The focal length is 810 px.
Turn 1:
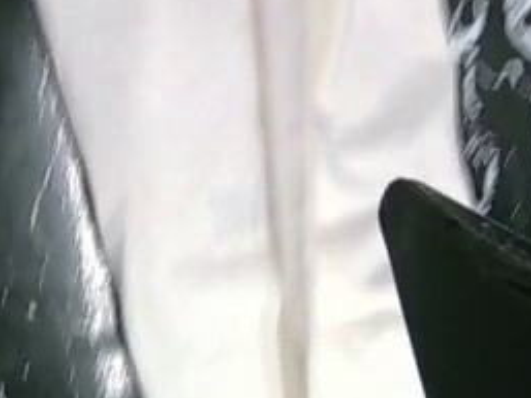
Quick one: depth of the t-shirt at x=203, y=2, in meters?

0.386

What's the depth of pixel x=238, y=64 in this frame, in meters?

0.401

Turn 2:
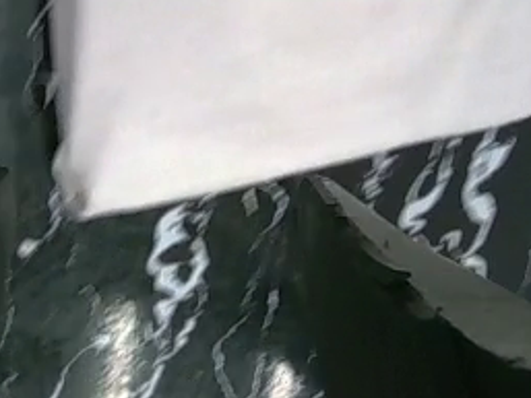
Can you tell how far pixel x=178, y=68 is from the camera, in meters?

0.239

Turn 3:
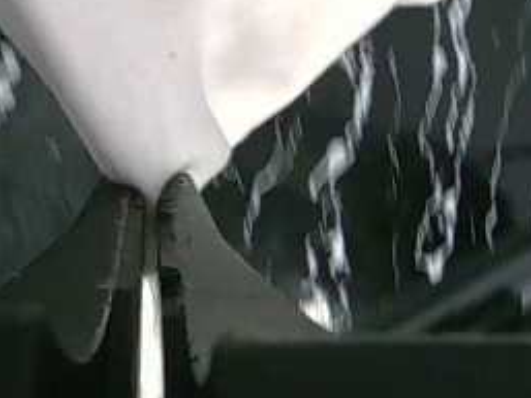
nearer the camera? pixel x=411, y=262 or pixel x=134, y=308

pixel x=134, y=308

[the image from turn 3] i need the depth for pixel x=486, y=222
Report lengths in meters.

0.375

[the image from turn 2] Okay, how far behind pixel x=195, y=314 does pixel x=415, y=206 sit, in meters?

0.051

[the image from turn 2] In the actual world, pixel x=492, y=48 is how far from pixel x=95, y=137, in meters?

0.166

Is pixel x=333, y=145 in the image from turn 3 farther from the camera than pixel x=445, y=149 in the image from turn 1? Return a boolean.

false

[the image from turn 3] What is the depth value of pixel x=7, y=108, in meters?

0.197

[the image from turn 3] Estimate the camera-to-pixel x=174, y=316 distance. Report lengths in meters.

0.085

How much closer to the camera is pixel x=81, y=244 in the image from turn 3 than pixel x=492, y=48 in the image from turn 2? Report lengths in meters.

0.214

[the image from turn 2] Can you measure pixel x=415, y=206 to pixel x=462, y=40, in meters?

0.099

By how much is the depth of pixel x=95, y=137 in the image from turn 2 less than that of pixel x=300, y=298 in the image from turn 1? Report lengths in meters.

0.202

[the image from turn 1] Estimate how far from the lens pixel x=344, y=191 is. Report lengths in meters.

0.432

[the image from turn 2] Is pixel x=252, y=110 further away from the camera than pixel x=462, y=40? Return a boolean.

false

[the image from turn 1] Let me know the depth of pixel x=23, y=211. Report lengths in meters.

0.377

